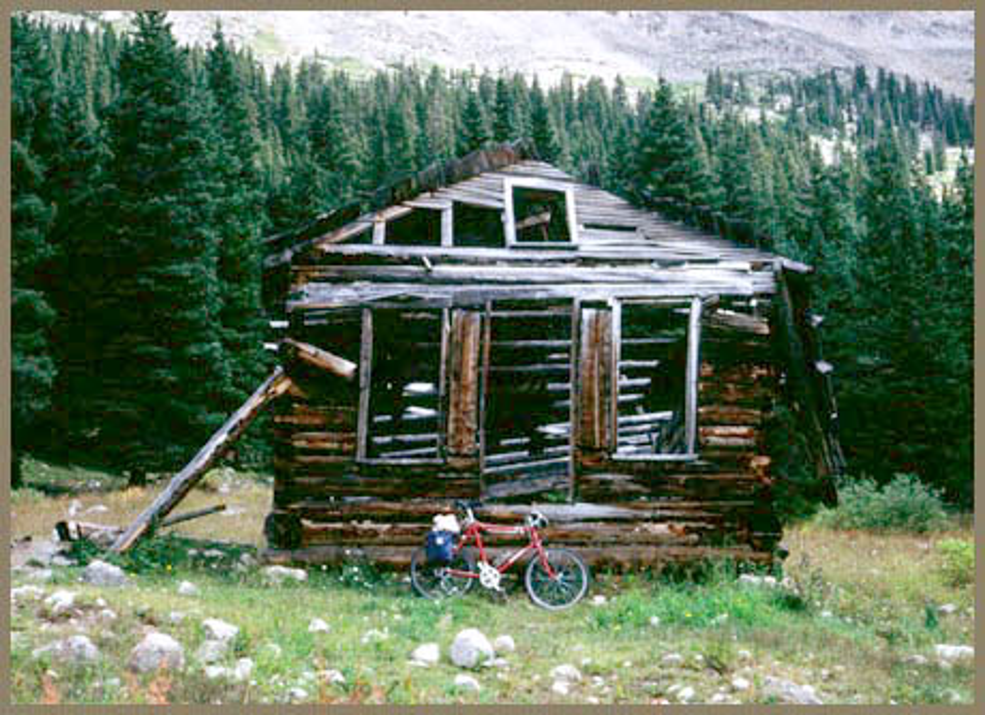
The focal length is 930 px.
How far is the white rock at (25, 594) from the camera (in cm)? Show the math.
Edge pixels: (10, 596), (44, 589)
Real size: about 35.8 cm
Size in pixels = sqrt((44 - 10)^2 + (596 - 589)^2) = 35 px
Distance from the camera = focal length * real size / size in pixels = 930 * 35.8 / 35 = 951.3 cm
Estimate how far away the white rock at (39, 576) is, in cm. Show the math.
Edge pixels: (25, 574), (52, 576)
Real size: about 32.5 cm
Size in pixels = sqrt((52 - 25)^2 + (576 - 574)^2) = 27 px
Distance from the camera = focal length * real size / size in pixels = 930 * 32.5 / 27 = 1119.4 cm
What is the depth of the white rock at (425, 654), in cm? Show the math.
Edge pixels: (411, 654), (440, 654)
Real size: about 26.3 cm
Size in pixels = 440 - 411 = 29 px
Distance from the camera = focal length * real size / size in pixels = 930 * 26.3 / 29 = 843.4 cm
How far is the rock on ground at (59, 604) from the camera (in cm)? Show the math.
Edge pixels: (43, 601), (75, 601)
Real size: about 30.2 cm
Size in pixels = 75 - 43 = 32 px
Distance from the camera = focal length * real size / size in pixels = 930 * 30.2 / 32 = 877.7 cm
